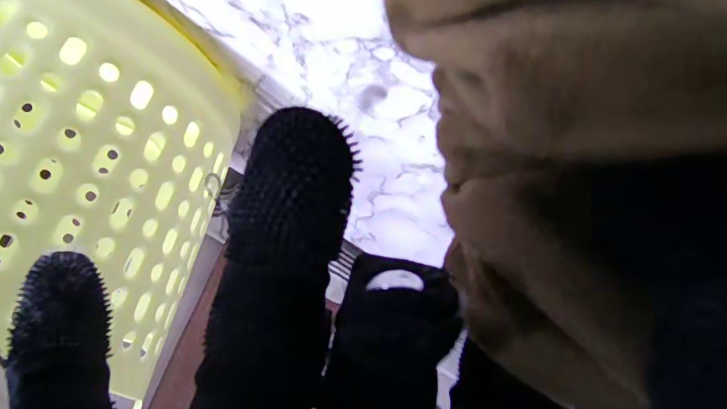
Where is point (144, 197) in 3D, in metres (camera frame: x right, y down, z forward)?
(-0.104, -0.003, 0.239)

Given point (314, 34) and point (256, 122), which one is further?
point (256, 122)

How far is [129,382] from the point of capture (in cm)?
24.1

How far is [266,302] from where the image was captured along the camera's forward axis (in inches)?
3.74

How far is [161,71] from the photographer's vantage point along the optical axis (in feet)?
0.796

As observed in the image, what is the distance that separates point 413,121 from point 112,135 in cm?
14.1

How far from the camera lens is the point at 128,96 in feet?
0.762

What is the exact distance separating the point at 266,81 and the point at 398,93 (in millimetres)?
83

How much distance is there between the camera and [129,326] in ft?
0.778

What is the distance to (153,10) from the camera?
250 millimetres

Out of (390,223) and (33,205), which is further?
(390,223)

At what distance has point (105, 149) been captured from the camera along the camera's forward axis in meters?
0.225

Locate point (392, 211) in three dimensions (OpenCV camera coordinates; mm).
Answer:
(21, 6, 391)

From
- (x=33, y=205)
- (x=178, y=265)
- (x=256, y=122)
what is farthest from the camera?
(x=256, y=122)

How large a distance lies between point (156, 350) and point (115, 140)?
111mm

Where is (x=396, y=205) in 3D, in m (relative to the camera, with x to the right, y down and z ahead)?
(0.023, 0.001, 0.374)

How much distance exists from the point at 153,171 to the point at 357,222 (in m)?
0.232

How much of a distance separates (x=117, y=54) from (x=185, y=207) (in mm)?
80

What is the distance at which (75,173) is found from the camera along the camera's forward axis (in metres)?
0.216

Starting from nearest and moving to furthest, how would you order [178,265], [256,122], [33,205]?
1. [33,205]
2. [178,265]
3. [256,122]

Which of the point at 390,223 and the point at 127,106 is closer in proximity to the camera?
the point at 127,106

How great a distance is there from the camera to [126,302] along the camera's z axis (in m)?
0.234

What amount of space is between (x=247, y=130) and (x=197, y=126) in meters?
0.094
